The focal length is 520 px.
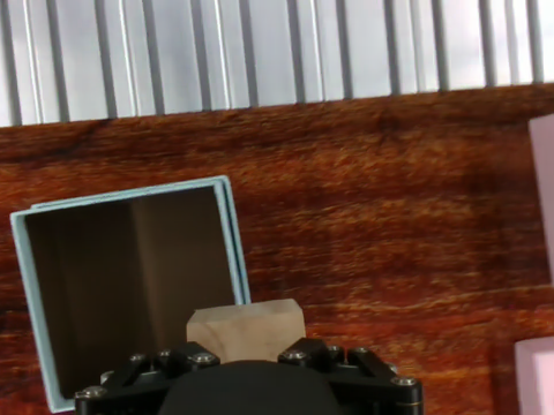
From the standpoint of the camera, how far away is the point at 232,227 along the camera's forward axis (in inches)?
16.29

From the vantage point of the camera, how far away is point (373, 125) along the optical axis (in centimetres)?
45.0

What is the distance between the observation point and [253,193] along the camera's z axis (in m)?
0.447

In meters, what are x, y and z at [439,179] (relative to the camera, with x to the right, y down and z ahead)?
(0.138, -0.024, 0.454)

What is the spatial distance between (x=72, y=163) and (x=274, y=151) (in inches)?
6.79

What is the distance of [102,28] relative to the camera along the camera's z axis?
0.438 m

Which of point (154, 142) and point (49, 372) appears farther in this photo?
point (154, 142)

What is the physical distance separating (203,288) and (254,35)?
0.220 m

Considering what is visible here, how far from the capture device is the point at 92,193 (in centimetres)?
44.0

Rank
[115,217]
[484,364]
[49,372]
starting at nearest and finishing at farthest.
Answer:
[49,372]
[115,217]
[484,364]

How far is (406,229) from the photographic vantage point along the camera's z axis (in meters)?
0.454

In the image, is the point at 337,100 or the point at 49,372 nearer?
the point at 49,372

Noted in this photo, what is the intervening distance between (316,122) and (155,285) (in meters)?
0.195

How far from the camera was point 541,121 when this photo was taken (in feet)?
1.425

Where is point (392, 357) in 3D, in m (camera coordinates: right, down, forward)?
(0.100, 0.131, 0.456)

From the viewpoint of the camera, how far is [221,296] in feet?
1.443

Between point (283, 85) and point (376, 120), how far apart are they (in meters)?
0.085

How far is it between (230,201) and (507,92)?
0.253 metres

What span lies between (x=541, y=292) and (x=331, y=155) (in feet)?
0.709

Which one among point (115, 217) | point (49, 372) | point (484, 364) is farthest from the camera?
point (484, 364)

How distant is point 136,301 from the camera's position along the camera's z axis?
436mm

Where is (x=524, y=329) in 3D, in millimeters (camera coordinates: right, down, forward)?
(213, 105, 461)

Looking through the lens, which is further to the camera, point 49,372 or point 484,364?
point 484,364
